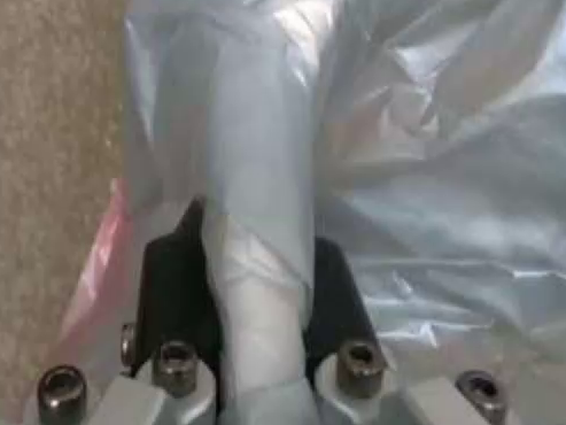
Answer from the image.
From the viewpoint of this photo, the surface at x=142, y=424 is 7.8 centimetres away.
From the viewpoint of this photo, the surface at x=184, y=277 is 11.5 centimetres away.
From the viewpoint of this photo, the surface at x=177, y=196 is 13.8 centimetres away.
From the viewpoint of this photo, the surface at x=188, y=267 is 11.8 centimetres away.
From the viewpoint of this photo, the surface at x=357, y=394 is 9.8 centimetres away.
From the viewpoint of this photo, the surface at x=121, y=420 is 7.8 centimetres away.
